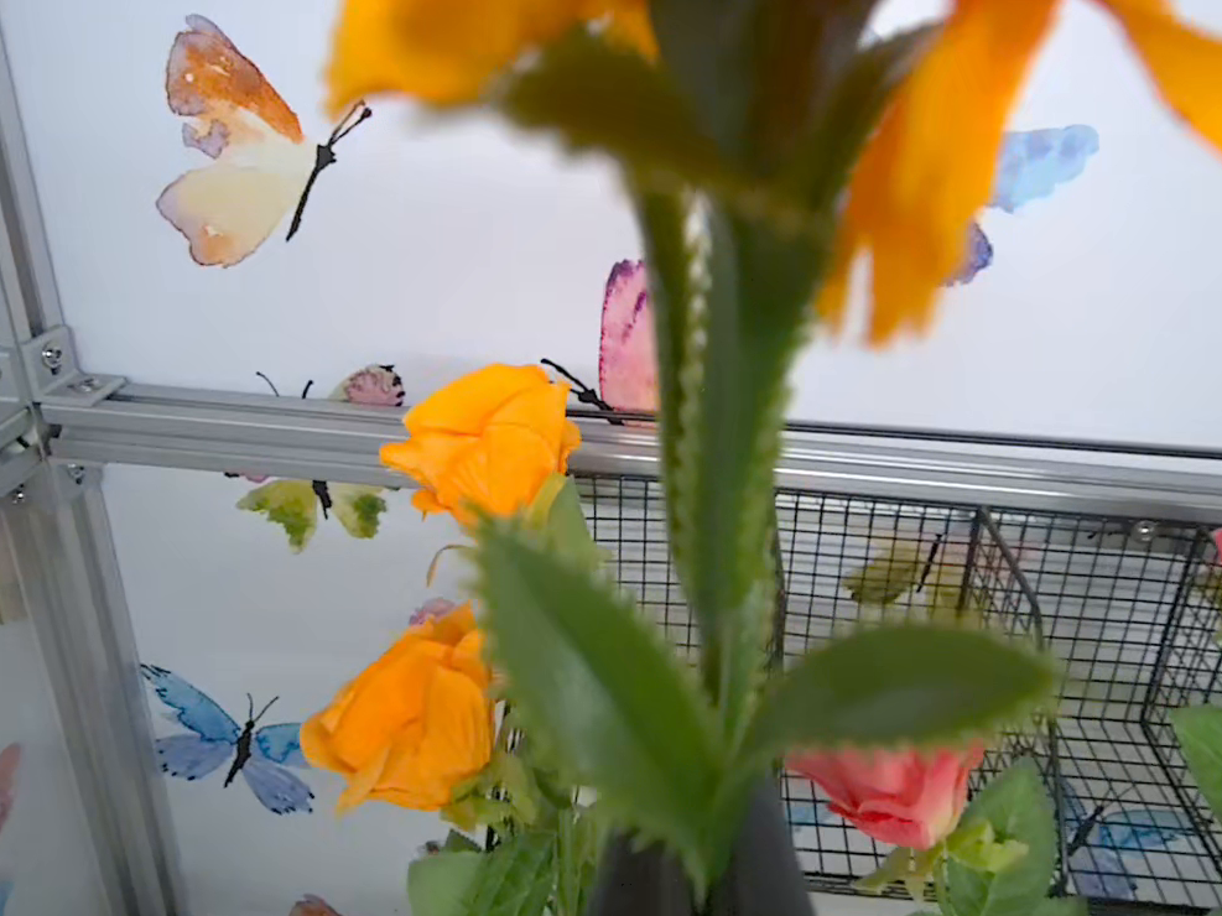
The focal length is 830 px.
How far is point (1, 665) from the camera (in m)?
0.449
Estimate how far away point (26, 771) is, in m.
0.474
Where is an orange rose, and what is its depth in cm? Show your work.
Position in the image: (399, 732)
Edges: (368, 667), (467, 778)
Span in the image = √((467 - 368)² + (778 - 667)²) = 149 px
Actual span ≈ 4.8 cm
Depth = focal length · actual span / span in the image = 830 · 4.8 / 149 = 26.7 cm
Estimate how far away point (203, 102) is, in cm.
39.8
